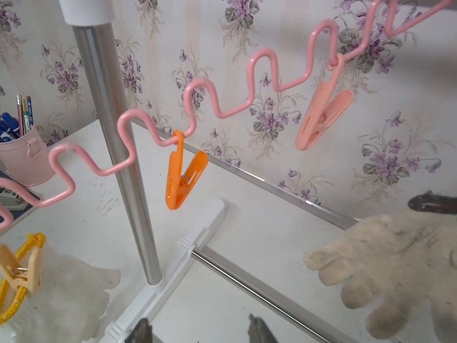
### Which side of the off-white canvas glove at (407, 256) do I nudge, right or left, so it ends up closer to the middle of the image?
right

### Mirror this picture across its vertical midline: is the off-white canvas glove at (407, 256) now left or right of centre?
left

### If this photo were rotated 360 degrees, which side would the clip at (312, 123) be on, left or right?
right

